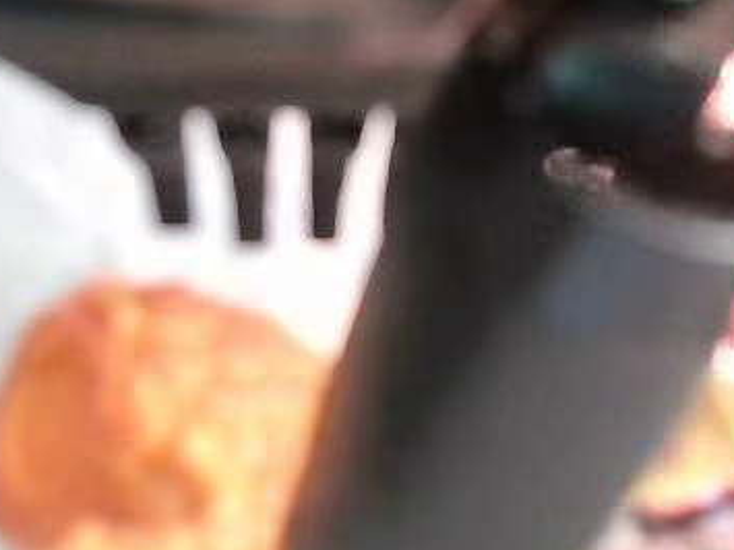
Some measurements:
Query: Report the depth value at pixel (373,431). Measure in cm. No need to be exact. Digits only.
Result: 7
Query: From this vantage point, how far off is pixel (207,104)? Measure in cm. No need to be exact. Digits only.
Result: 7
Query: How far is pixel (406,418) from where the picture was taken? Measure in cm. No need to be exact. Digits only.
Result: 7
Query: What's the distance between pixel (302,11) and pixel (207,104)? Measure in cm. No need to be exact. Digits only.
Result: 2
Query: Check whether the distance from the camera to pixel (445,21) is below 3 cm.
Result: No
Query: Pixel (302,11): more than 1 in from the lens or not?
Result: Yes
